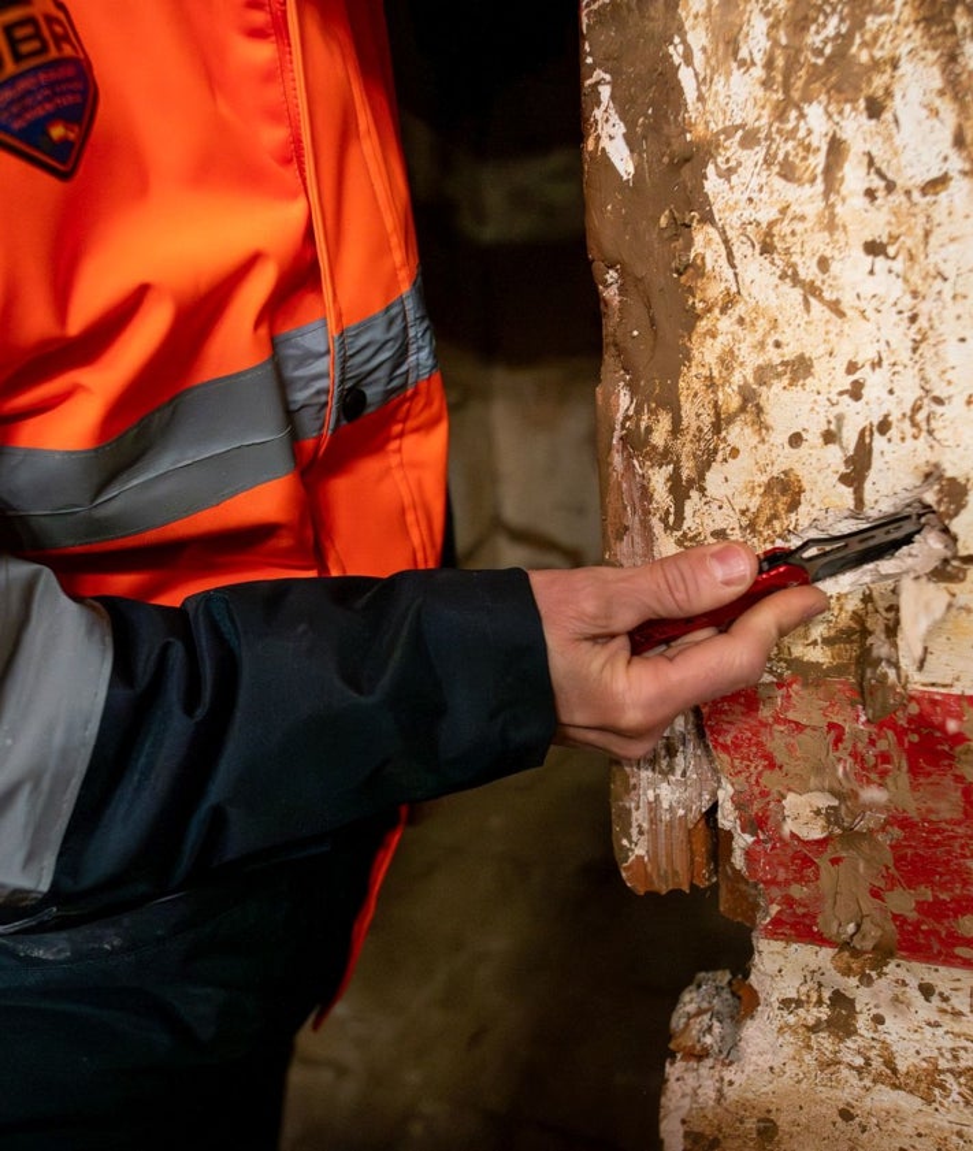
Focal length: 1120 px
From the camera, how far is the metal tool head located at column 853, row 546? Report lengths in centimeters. Measured from the camera, the metal tool head located at column 853, row 546 is 59.4 centimeters away.
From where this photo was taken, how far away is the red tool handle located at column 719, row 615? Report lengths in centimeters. The distance between the lens and the red tool handle located at column 719, row 615 is 60.3 centimeters.
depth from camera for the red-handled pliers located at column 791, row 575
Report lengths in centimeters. Along the camera's viewing axis, the red-handled pliers located at column 791, row 575 is 60.0 centimeters out.
